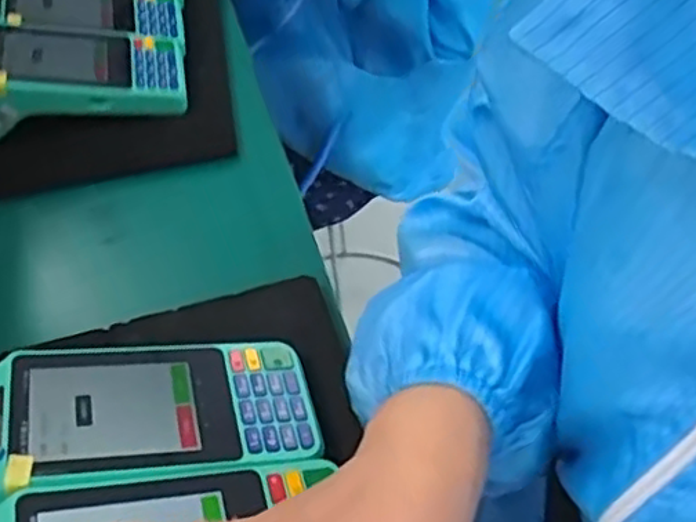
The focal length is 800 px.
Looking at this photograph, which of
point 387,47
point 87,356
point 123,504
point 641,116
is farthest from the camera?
point 387,47

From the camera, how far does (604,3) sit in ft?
0.749

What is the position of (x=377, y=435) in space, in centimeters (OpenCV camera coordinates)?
(1.1, 6.9, 31.4)

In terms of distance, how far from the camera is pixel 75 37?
0.603m

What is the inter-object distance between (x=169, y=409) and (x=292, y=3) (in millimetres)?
690

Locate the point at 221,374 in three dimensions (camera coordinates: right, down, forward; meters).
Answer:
(-0.063, 0.056, 0.391)

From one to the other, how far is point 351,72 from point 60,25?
377 mm

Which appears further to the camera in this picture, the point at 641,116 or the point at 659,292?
the point at 659,292

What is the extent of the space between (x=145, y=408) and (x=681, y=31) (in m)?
0.268

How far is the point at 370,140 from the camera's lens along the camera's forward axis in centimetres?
91.6

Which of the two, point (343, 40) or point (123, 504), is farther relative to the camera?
point (343, 40)

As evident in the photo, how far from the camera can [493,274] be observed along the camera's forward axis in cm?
35.5

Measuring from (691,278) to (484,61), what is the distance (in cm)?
13.2

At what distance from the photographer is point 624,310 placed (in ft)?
0.901

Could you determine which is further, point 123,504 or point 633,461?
point 123,504

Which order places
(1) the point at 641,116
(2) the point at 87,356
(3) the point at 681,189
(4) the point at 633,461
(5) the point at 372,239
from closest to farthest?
(1) the point at 641,116 → (3) the point at 681,189 → (4) the point at 633,461 → (2) the point at 87,356 → (5) the point at 372,239

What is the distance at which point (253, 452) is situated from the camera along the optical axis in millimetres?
361

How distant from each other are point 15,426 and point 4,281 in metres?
0.190

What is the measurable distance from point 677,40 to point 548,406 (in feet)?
0.598

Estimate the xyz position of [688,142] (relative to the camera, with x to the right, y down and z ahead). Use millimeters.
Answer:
(87, -30, 213)

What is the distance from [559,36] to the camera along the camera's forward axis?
0.750 ft

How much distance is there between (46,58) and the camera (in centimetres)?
57.7

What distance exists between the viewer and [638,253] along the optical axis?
10.58 inches
